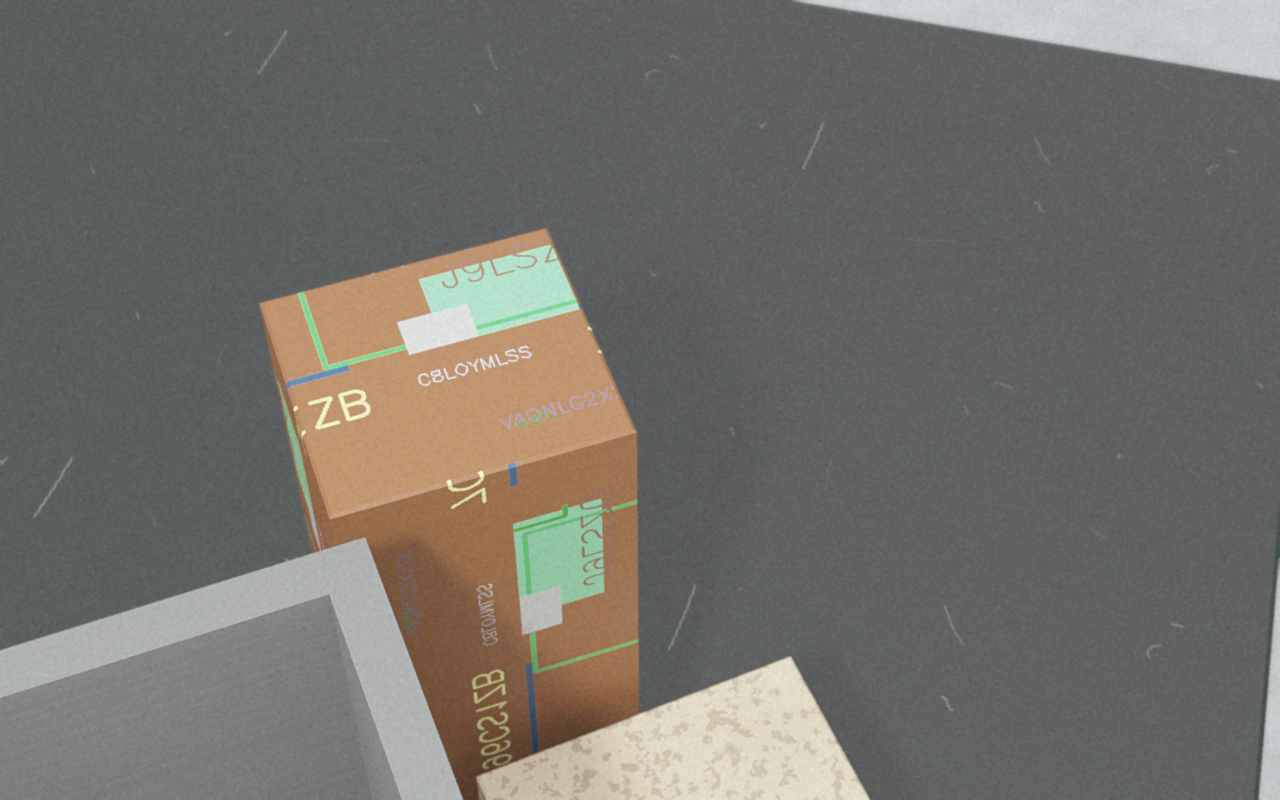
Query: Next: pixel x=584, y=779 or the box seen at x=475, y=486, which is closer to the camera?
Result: The box seen at x=475, y=486.
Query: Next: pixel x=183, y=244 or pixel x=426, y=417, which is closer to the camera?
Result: Pixel x=426, y=417.
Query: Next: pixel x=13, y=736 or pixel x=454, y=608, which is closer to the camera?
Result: Pixel x=13, y=736.
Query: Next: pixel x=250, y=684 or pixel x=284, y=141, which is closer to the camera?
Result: Pixel x=250, y=684.
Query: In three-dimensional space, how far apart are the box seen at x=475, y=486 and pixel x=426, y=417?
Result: ~2.1 cm.
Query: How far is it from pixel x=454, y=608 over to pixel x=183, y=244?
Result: ~31.9 cm.
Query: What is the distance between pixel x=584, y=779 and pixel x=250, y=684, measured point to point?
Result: ~13.8 cm.
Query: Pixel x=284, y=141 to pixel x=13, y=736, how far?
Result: ~42.6 cm.
